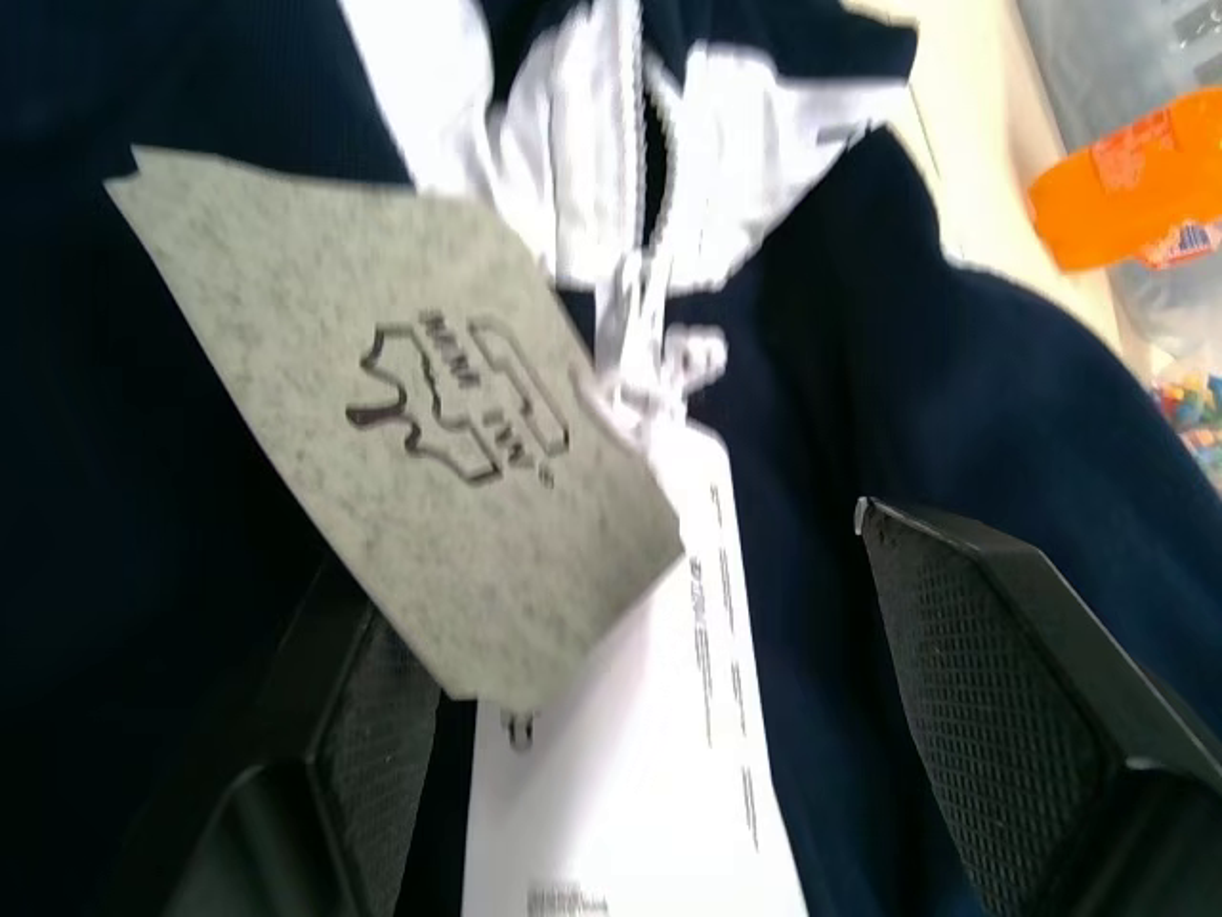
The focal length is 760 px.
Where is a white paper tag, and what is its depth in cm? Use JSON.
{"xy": [673, 816], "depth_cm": 10.0}
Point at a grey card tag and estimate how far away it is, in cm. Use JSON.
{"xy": [384, 333], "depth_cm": 8.3}
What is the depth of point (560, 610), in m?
0.085
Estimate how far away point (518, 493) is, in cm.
8.5
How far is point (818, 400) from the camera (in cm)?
16.8
